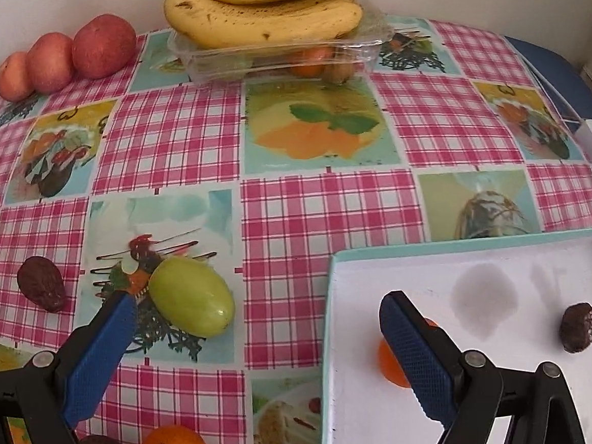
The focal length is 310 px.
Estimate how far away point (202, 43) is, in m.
0.21
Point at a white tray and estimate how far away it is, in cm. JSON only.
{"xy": [501, 294], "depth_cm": 15.4}
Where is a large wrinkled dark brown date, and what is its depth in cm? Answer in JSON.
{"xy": [41, 285], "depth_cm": 16.8}
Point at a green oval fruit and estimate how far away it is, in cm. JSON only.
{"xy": [188, 292], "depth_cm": 14.9}
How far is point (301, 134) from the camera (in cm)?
22.4
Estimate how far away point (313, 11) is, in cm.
20.6
